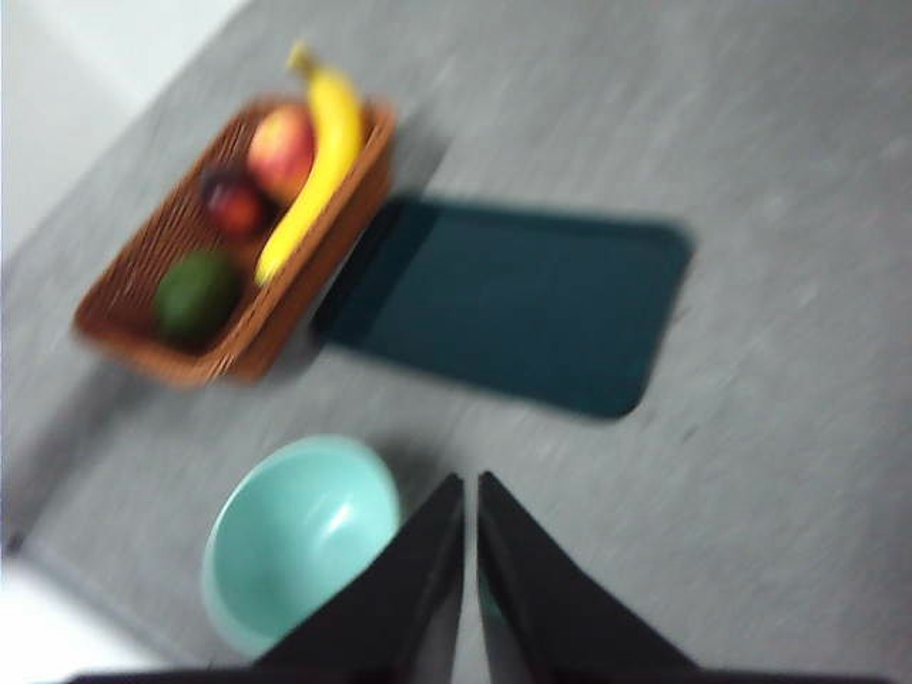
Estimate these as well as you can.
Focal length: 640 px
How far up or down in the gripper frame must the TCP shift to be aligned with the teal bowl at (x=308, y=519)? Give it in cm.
down by 18.7 cm
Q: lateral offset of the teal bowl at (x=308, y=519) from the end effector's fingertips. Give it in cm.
left by 10.3 cm
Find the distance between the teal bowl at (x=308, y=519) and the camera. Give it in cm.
approximately 41.7 cm
